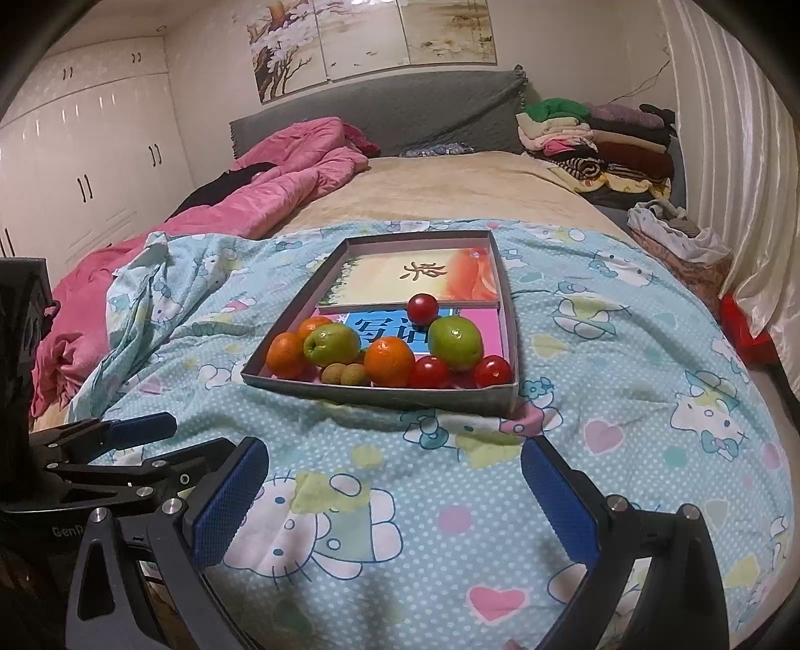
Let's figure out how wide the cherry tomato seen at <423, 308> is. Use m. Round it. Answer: 0.03 m
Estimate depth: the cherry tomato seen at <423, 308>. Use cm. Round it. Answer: 29 cm
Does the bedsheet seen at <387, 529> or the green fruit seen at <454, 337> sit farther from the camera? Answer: the green fruit
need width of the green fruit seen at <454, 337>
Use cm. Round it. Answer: 4 cm
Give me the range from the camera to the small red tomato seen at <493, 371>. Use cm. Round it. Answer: 21 cm
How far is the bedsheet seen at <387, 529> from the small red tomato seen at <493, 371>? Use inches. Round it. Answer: 5 in
